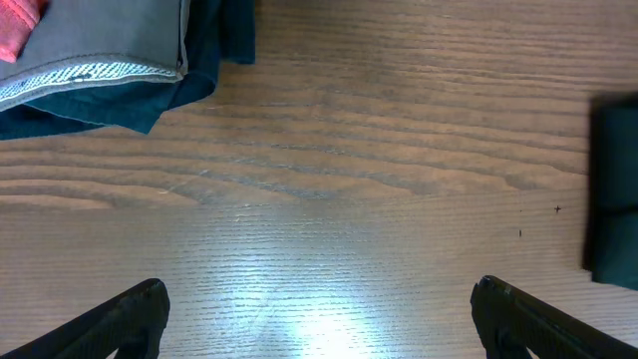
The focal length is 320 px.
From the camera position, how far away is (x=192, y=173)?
0.234 meters

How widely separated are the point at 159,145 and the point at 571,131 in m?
0.324

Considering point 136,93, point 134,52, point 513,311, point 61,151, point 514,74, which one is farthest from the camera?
point 514,74

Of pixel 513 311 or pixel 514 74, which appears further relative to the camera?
pixel 514 74

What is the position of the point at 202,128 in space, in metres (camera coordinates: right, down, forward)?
(-0.085, -0.037, 0.233)

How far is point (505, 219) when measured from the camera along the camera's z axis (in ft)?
0.864

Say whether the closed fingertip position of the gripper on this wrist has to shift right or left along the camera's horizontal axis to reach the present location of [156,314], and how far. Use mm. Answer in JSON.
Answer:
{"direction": "left", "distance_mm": 45}

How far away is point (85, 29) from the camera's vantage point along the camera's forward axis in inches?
4.97

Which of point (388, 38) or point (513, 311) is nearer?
point (513, 311)

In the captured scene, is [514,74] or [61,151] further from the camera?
[514,74]

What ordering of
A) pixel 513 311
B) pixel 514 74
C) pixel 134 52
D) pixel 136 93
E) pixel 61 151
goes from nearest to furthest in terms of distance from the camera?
1. pixel 513 311
2. pixel 134 52
3. pixel 136 93
4. pixel 61 151
5. pixel 514 74

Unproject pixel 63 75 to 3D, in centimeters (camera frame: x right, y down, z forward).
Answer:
(-11.9, -4.8, 14.8)

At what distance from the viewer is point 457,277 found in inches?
10.35

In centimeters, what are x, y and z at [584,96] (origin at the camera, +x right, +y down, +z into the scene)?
(21.6, -6.8, 26.2)

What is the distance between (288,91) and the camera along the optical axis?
23.7cm

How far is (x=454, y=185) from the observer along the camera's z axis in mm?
256

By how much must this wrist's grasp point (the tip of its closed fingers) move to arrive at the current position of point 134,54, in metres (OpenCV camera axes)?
(-0.074, -0.084, 0.032)

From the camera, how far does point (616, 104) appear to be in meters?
0.266

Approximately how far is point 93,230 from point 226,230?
0.309 ft

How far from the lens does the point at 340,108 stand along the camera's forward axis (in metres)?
0.242

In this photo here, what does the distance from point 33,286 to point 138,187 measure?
0.335 ft

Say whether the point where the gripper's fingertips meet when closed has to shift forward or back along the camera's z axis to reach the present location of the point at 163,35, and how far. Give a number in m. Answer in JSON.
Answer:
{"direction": "forward", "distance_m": 0.040}

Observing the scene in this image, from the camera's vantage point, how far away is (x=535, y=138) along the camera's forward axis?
26.1cm

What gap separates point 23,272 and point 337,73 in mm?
266

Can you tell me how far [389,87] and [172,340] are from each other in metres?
0.252

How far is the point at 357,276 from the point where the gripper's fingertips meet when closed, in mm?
167

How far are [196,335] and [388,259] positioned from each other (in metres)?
0.158
